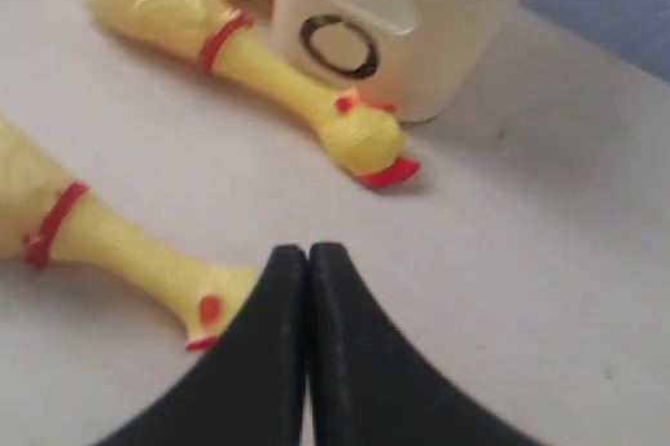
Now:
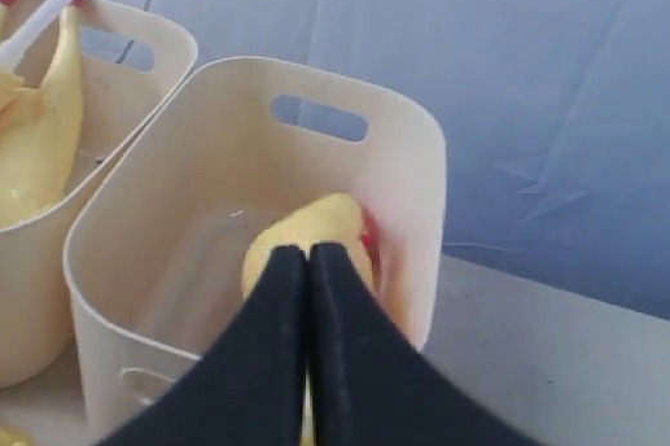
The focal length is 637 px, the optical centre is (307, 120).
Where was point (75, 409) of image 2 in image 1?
[263, 24]
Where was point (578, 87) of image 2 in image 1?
out of view
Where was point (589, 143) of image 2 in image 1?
out of view
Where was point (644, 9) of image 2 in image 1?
out of view
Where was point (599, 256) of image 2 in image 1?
out of view
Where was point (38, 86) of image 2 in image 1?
out of view
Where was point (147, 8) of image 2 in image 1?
out of view
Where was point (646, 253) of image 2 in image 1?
out of view
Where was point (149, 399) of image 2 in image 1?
out of view
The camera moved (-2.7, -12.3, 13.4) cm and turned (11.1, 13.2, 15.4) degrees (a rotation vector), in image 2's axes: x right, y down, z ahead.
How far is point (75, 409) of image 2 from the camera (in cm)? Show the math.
Match in image 1: (263, 24)
Lens distortion: small
Corrected for the turn = (263, 24) rotated by (-11.1, -13.2, -15.4) degrees = (104, 182)
Parallax in y = 182 - 409 = -227 px
Pixels from centre = 182 - 120 = 62 px
Depth = (focal length × move down - pixels from centre × move ahead) / parallax = (637 × (-12.3) - 62 × 13.4) / (-227) = (-7835.1 - 830.8) / (-227) = -8665.9 / (-227) = 38.2 cm
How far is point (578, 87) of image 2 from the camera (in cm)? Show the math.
Match in image 1: out of view, so can't triangulate
Depth by eye ≈ 56.8 cm
